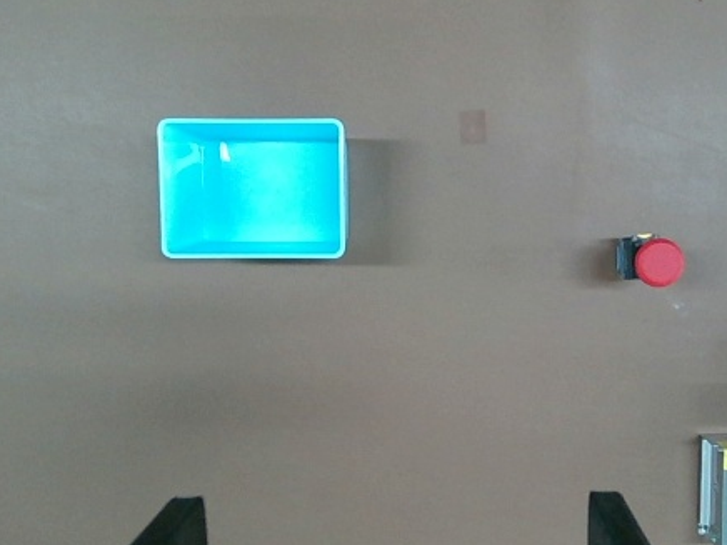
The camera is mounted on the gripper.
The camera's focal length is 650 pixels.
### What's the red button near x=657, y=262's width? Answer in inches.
roughly 1.6 inches

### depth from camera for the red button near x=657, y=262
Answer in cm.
roughly 50.9 centimeters

